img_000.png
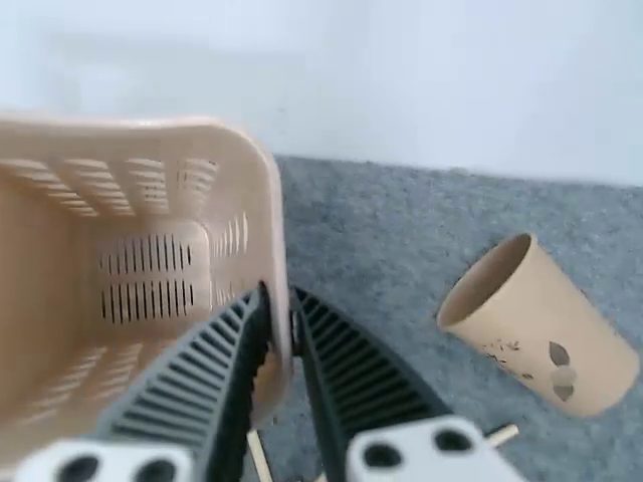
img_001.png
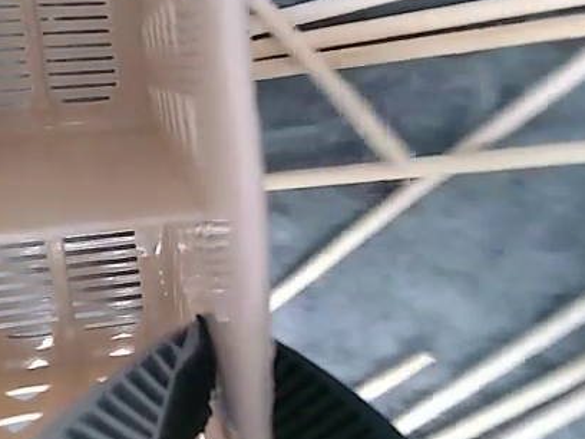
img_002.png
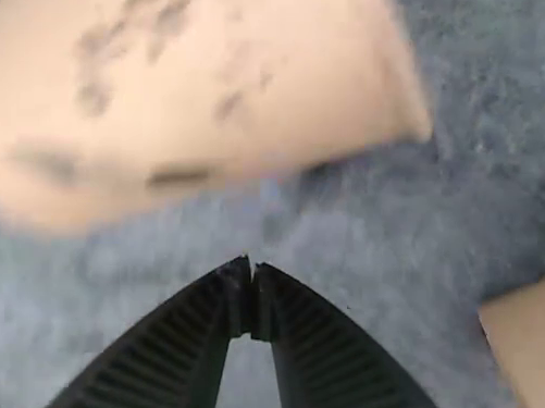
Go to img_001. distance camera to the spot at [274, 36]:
21.0 cm
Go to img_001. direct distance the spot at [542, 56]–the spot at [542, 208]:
4.4 cm
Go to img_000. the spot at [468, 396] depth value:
25.4 cm
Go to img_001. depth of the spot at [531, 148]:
19.5 cm
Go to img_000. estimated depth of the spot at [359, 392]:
9.1 cm
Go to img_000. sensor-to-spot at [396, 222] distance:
29.8 cm
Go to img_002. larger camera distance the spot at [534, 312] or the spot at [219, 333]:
the spot at [534, 312]
